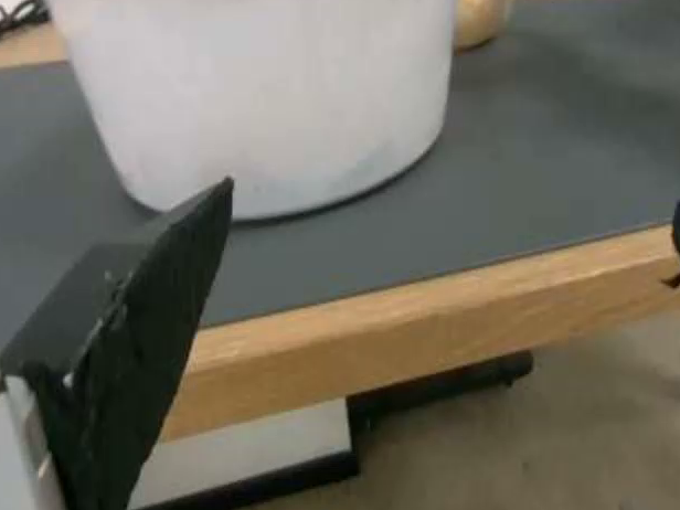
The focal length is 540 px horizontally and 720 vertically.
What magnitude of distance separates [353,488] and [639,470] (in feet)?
1.84

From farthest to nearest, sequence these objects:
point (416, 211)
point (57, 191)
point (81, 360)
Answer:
point (57, 191) → point (416, 211) → point (81, 360)

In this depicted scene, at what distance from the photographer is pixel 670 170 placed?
24.6 centimetres

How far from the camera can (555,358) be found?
1.25m

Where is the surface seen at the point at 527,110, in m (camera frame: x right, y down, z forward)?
(0.118, -0.068, 0.323)

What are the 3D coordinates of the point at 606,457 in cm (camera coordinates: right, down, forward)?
(53.2, 30.5, 103.0)

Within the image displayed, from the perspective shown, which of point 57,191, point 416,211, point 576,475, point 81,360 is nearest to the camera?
point 81,360

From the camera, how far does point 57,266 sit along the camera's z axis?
0.26 m

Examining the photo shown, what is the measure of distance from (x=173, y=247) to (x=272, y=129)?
5.53 inches

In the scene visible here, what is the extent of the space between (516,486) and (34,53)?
93.3 cm

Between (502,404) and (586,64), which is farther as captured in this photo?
(502,404)

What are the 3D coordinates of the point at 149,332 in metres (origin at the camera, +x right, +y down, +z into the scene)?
(-0.032, 0.010, 0.098)

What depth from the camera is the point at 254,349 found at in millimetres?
216

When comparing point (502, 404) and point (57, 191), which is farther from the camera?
point (502, 404)

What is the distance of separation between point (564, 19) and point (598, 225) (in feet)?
1.00

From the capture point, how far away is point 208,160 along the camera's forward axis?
24.6 centimetres

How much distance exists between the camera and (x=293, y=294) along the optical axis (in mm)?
227

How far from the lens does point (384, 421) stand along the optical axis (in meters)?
1.20

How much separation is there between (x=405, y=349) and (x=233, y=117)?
104 millimetres

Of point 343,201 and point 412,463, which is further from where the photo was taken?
point 412,463

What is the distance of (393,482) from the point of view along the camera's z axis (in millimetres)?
1089

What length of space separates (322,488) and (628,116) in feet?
3.07

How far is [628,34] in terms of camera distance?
1.359 feet
